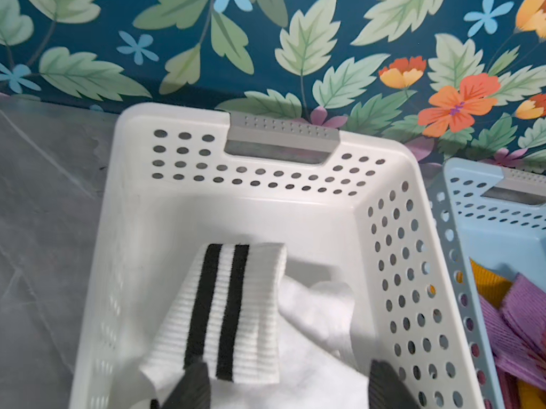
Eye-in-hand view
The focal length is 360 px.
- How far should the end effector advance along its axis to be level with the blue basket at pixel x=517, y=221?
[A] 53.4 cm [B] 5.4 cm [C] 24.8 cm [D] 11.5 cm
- [C] 24.8 cm
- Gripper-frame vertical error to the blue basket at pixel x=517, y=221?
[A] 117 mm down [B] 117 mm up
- [A] 117 mm down
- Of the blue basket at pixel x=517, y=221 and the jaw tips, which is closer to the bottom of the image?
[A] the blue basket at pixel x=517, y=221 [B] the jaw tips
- [B] the jaw tips
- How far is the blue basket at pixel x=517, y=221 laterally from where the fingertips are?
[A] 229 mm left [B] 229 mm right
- [B] 229 mm right
